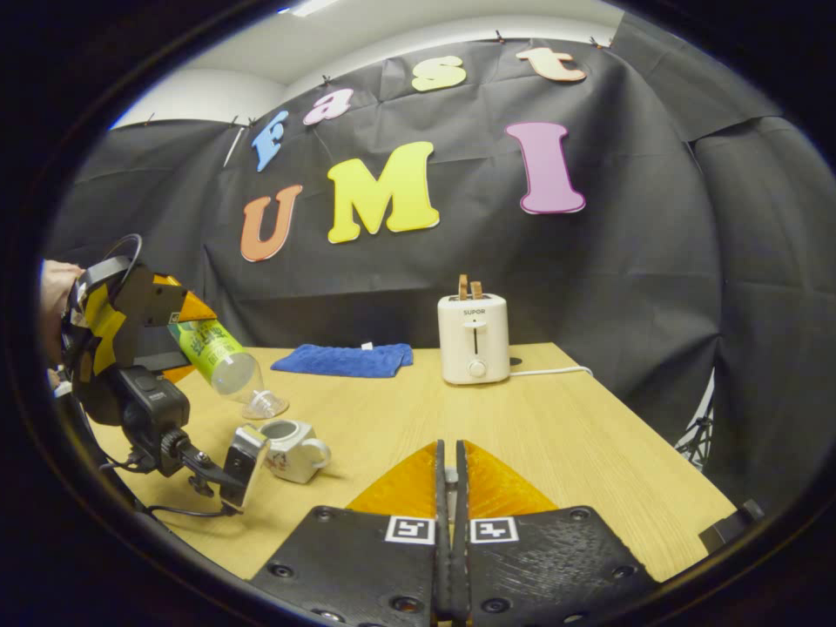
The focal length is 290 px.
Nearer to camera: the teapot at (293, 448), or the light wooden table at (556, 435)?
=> the teapot
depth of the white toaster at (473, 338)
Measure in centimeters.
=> 49.7 centimeters
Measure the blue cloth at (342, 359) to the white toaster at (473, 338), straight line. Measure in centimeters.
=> 35.7 centimeters
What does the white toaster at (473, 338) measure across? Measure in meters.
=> 0.122 meters
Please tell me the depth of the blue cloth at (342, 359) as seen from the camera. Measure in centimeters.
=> 67.5 centimeters
